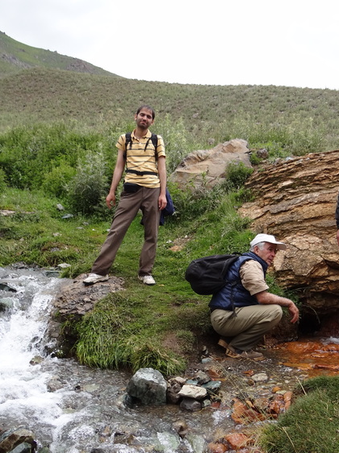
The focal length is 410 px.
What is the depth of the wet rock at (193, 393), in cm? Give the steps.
Endpoints: (179, 390), (206, 394)
True span ≈ 25.2 cm
Span in pixels = √((206 − 179)² + (394 − 390)²) = 27 px
Depth = focal length × true span / span in pixels = 410 × 25.2 / 27 = 382.7 cm
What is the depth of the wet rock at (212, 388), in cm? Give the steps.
Endpoints: (201, 385), (221, 385)
True span ≈ 18.7 cm
Span in pixels = 221 − 201 = 20 px
Depth = focal length × true span / span in pixels = 410 × 18.7 / 20 = 383.4 cm
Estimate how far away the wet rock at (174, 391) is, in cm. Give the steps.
Endpoints: (178, 376), (169, 403)
True span ≈ 26.4 cm
Span in pixels = √((178 − 169)² + (403 − 376)²) = 28 px
Depth = focal length × true span / span in pixels = 410 × 26.4 / 28 = 386.6 cm
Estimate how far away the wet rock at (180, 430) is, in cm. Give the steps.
Endpoints: (182, 420), (182, 438)
True span ≈ 14.1 cm
Span in pixels = 438 − 420 = 18 px
Depth = focal length × true span / span in pixels = 410 × 14.1 / 18 = 321.2 cm
